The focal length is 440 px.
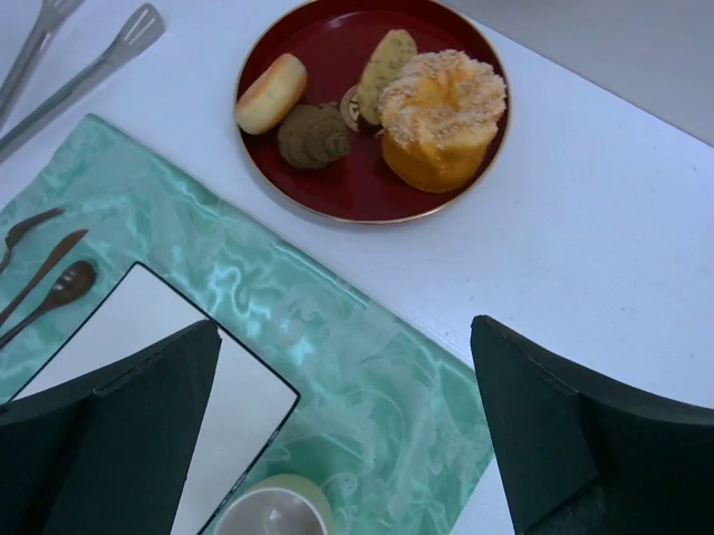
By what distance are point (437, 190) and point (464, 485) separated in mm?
283

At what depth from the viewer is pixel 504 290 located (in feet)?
1.453

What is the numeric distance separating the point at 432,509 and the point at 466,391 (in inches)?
4.19

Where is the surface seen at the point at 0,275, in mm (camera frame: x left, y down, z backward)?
(369, 5, -448)

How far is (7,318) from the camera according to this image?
436 millimetres

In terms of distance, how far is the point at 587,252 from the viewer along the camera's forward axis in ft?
1.488

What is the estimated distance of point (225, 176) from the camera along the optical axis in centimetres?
48.0

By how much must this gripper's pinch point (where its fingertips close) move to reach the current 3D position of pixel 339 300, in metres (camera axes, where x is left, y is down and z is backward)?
(0.014, 0.010, -0.284)

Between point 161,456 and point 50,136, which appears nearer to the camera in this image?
point 161,456

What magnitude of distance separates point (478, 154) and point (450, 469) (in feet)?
0.962

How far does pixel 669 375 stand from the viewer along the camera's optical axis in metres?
0.418

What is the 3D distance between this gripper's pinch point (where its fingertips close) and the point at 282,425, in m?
0.280

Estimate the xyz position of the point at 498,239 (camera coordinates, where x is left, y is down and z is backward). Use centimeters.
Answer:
(-14.5, -3.3, -45.8)

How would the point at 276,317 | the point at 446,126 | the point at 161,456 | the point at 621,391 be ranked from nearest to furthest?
the point at 621,391 → the point at 161,456 → the point at 446,126 → the point at 276,317

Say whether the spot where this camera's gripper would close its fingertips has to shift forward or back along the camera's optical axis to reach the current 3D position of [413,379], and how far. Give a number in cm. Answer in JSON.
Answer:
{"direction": "forward", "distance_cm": 26.4}

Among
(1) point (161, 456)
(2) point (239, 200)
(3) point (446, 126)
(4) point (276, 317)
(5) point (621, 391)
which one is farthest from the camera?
(2) point (239, 200)

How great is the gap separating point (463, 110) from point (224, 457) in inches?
15.12

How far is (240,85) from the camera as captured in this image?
0.481 m

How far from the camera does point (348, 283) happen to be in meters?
0.438

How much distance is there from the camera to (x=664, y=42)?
0.428 metres

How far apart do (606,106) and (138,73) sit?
0.548 metres

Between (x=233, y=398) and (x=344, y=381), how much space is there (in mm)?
102

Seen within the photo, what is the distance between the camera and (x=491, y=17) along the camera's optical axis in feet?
1.714

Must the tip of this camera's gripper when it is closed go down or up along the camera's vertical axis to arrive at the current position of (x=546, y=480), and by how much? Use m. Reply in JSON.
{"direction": "down", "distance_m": 0.022}

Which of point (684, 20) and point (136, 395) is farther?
point (684, 20)

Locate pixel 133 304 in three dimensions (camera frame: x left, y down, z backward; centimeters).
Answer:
(22.0, 3.3, -42.7)

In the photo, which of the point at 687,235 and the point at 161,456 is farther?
the point at 687,235
